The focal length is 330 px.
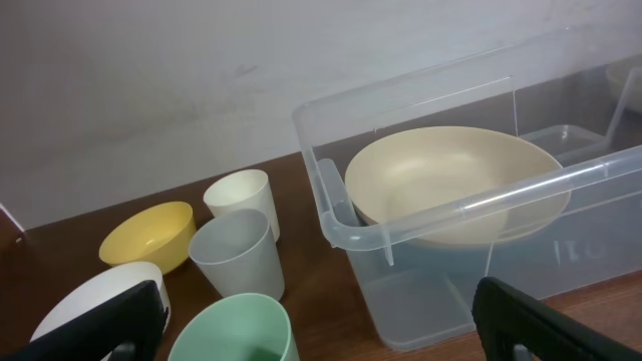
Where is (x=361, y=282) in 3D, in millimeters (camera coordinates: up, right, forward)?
(-67, 26, 215)

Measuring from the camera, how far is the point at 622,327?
0.756 feet

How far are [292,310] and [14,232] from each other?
64.6 centimetres

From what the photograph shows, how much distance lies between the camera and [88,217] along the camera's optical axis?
0.617 meters

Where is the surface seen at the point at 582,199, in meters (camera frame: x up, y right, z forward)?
(-0.011, 0.159, 0.197)

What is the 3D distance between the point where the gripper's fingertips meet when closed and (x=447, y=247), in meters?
0.124

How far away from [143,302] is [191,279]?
33.6 cm

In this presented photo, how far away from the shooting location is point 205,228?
315 millimetres

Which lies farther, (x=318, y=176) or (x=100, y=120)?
(x=100, y=120)

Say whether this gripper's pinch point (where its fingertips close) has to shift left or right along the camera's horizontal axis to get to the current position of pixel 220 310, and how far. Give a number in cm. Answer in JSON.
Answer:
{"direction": "left", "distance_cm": 7.0}

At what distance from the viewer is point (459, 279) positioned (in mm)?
216

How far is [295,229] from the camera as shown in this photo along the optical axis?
423mm

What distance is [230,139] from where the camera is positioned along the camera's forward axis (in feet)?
1.983

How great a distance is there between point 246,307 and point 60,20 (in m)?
0.555

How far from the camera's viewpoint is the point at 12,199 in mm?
611

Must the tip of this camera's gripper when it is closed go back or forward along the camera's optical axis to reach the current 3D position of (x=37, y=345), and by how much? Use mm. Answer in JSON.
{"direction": "back", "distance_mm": 35}

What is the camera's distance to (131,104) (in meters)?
0.558

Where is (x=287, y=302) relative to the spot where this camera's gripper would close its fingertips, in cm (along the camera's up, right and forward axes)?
(-8.6, -3.4, 22.7)

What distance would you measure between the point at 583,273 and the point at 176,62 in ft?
1.944

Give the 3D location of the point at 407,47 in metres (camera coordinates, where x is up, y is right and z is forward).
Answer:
(0.235, 0.150, 0.570)

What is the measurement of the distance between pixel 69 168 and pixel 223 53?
36.3 centimetres

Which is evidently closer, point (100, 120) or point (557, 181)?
point (557, 181)

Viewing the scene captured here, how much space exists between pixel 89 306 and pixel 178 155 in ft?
1.051

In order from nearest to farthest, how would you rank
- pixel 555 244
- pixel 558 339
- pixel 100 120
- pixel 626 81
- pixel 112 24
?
pixel 558 339, pixel 555 244, pixel 626 81, pixel 112 24, pixel 100 120

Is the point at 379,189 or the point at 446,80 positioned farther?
the point at 446,80

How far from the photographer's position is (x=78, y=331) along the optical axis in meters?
0.065

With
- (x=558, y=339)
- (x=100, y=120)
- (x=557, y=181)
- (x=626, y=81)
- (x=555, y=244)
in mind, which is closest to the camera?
(x=558, y=339)
